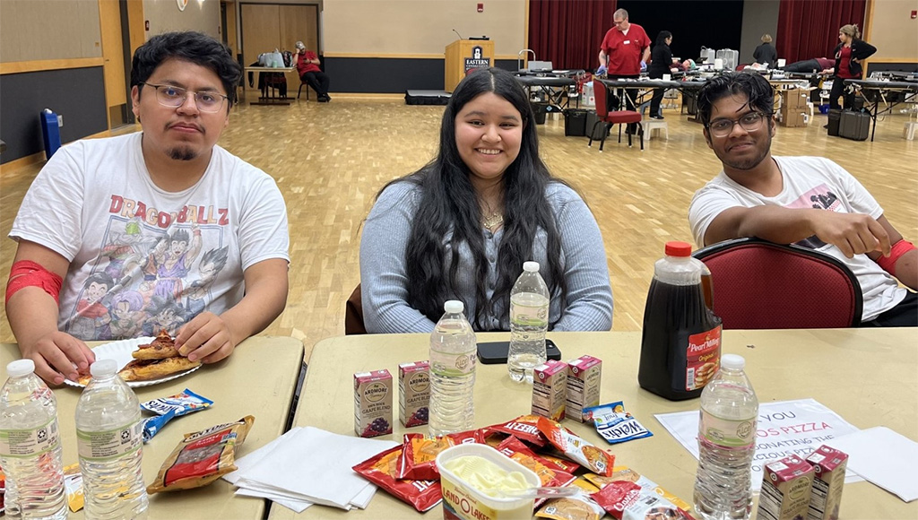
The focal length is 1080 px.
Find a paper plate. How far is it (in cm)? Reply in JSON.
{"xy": [125, 357], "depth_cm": 176.7}
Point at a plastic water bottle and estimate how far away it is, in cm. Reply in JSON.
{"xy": [452, 372], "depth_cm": 150.7}
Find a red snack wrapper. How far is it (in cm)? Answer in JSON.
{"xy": [395, 486], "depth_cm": 139.2}
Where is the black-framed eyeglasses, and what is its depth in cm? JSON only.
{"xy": [182, 96], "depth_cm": 205.7}
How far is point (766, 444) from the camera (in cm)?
153.1
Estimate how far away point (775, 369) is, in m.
1.78
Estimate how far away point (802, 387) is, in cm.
170.8
